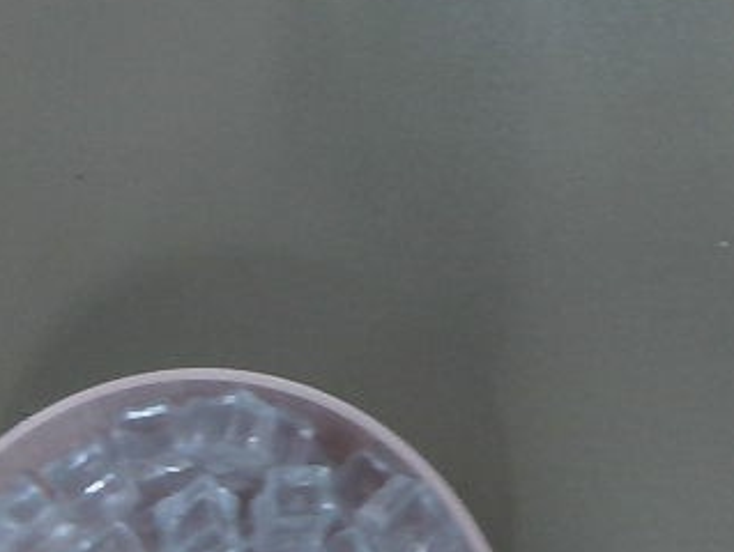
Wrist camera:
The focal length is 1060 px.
(1) Estimate the camera's range to the spot at pixel (118, 226). Reply in plain English.
Solution: From the lens, the spot at pixel (118, 226) is about 441 mm away.
(2) Estimate the camera's range to the spot at pixel (194, 19). Reply in plain English.
Solution: From the lens, the spot at pixel (194, 19) is about 443 mm away.
(3) Estimate the camera's range to the spot at pixel (507, 417). Reply in plain English.
Solution: From the lens, the spot at pixel (507, 417) is about 409 mm away.
(4) Estimate the camera's range to the spot at pixel (196, 373). Reply in plain English.
Solution: From the lens, the spot at pixel (196, 373) is about 332 mm away.
(5) Estimate the camera's range to the spot at pixel (346, 148). Reply in plain English.
Solution: From the lens, the spot at pixel (346, 148) is about 428 mm away.
